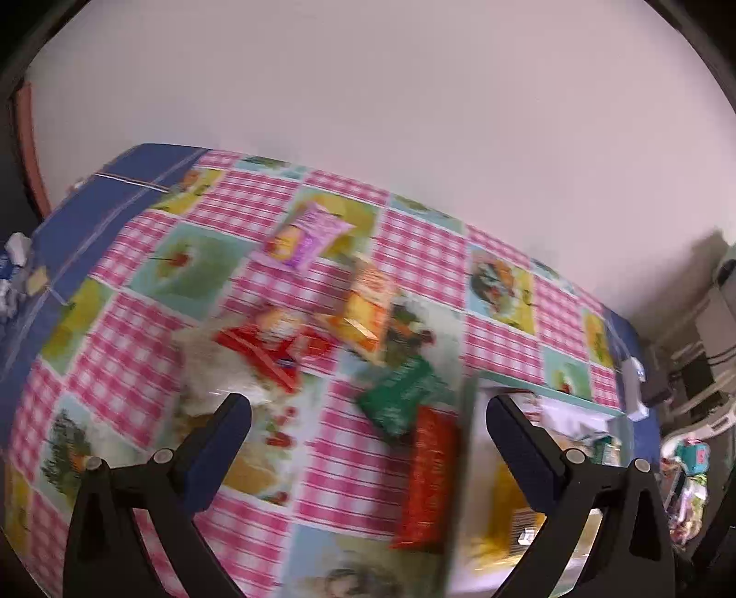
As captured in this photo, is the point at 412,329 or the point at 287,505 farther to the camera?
the point at 412,329

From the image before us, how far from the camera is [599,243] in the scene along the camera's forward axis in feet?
1.17

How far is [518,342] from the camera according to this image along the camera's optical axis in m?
0.32

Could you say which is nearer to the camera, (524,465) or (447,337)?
(524,465)

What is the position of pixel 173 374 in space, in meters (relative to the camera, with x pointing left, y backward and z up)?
(0.163, -0.195, -0.049)

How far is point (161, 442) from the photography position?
0.532 feet

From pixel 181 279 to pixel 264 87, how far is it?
30.7cm

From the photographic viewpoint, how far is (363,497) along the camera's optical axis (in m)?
0.18

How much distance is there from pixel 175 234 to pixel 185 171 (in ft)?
0.54

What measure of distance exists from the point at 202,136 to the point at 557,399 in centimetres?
66.9

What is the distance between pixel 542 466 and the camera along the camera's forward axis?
6.3cm

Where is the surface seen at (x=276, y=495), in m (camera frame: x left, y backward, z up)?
(0.067, -0.170, -0.132)

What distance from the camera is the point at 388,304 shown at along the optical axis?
0.25 m

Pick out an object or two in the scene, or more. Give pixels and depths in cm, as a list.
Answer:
- red-and-white bag [266, 350]: 18.8 cm
- green packet [400, 400]: 21.3 cm
- purple packet [302, 234]: 27.2 cm
- red packet [427, 474]: 18.2 cm
- orange packet [368, 308]: 23.9 cm

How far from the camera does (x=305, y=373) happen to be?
0.757 ft

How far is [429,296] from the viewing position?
0.32 metres

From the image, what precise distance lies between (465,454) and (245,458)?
0.17 metres
